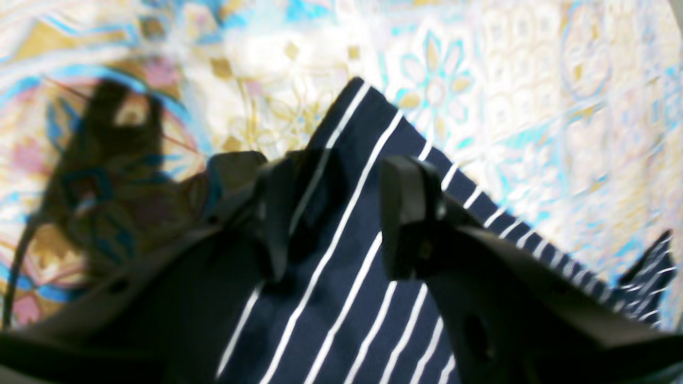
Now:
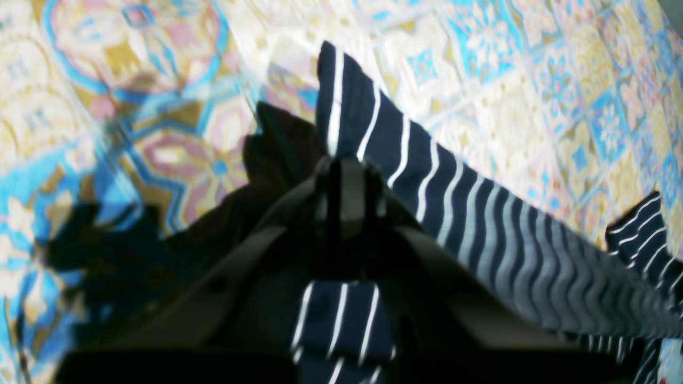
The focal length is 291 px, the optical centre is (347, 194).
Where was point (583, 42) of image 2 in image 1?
[626, 185]
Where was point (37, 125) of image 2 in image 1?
out of view
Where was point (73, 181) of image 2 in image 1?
out of view
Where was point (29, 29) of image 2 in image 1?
out of view
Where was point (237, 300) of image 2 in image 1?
on the gripper
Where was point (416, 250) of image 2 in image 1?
on the gripper
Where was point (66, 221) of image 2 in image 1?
out of view
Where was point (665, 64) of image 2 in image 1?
out of view
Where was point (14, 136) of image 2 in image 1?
out of view
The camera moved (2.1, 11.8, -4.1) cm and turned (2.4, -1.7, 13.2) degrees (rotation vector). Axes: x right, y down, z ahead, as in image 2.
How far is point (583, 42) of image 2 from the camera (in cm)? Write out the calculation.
Same point in image 1: (626, 185)
Lens distortion: small
With the camera's turn undone = (626, 185) rotated by (-2.4, 1.7, -13.2) degrees = (633, 131)
Disparity in y = 131 - 42 = 89 px
Pixels from centre = 131 - 194 = -63 px
Depth = (focal length * move down - pixels from centre * move ahead) / disparity = (291 * 11.8 - (-63) * (-4.1)) / 89 = (3433.8 - 258.3) / 89 = 3175.5 / 89 = 35.7 cm
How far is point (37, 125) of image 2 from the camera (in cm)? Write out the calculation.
Same point in image 1: out of view, so can't triangulate
Estimated depth: about 13.7 cm
